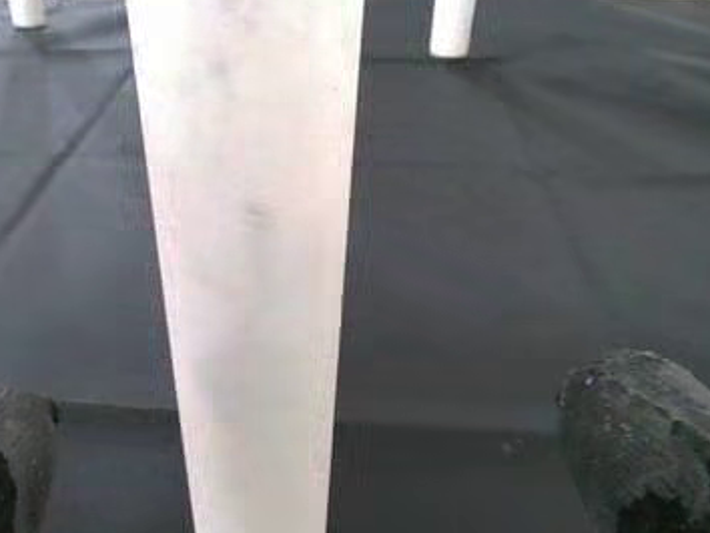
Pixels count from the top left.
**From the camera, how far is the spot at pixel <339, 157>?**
137 mm.

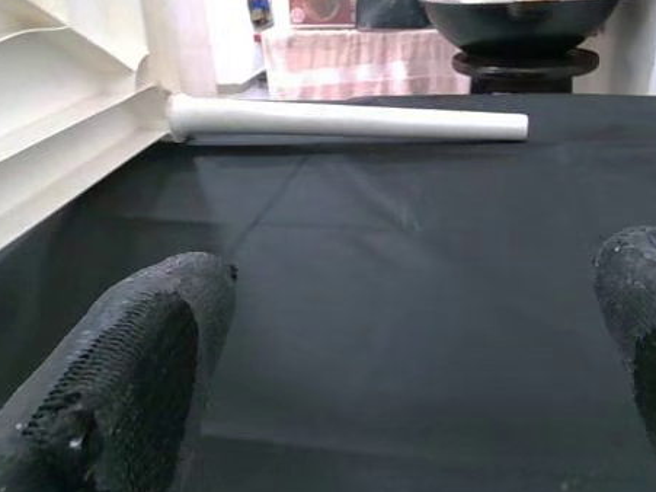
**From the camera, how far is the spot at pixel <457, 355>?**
287 mm.

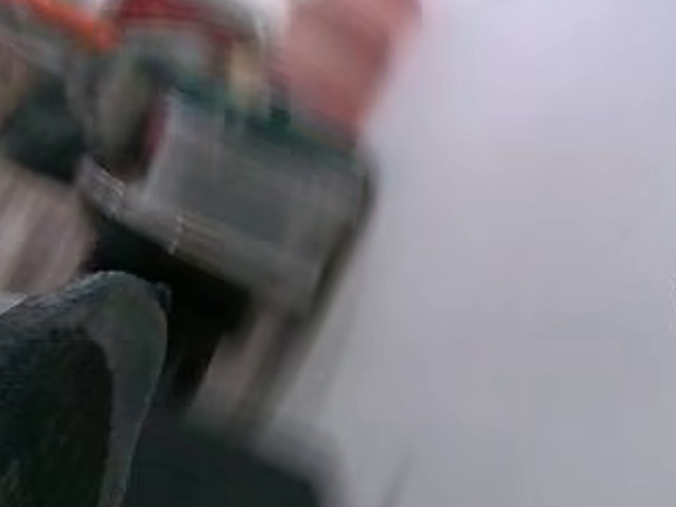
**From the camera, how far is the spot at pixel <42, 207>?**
1299 mm.

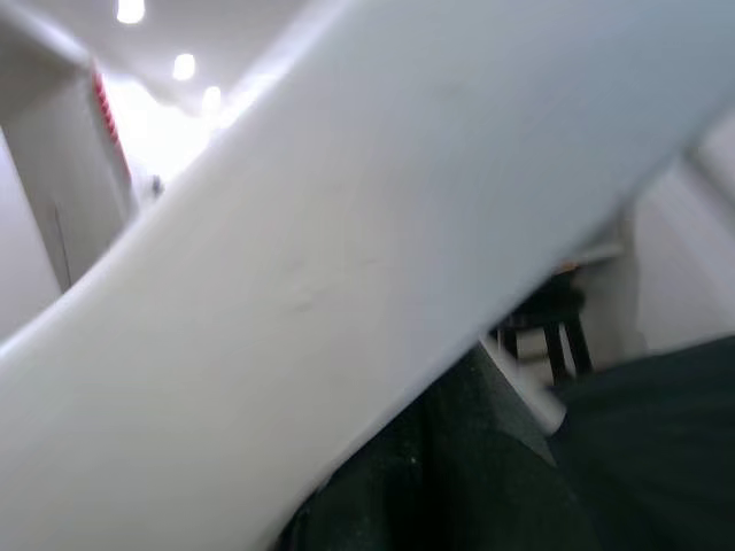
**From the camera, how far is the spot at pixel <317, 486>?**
63 mm.

